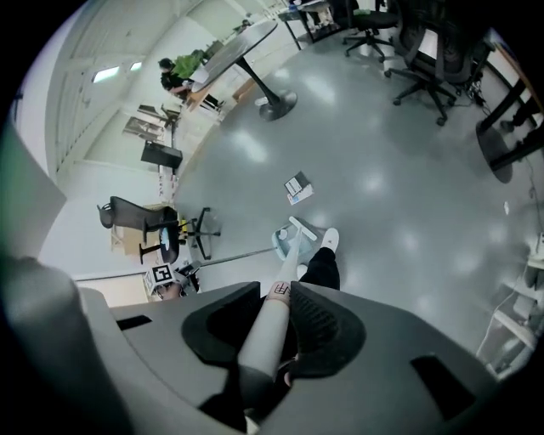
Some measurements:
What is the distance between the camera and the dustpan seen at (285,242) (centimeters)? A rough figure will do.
Roughly 103 cm.
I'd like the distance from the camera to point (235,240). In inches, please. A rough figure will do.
Roughly 53 in.
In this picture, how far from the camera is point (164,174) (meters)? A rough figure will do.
Roughly 2.75 m.
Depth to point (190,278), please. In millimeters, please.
Roughly 388 mm.
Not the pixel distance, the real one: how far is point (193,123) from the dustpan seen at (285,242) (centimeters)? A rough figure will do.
Roughly 464 cm.
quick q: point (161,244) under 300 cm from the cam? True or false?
True.
